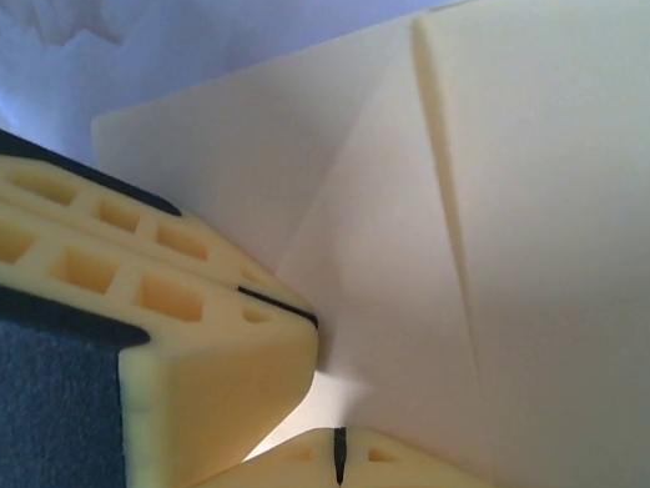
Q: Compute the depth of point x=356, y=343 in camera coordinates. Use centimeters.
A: 8.9
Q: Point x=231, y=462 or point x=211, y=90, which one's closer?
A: point x=231, y=462
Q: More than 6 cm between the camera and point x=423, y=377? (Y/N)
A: Y.
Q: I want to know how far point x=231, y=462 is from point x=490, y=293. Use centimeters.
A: 4.9
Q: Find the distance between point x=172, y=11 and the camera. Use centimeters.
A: 10.5
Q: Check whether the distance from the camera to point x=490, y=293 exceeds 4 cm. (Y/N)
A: Y.
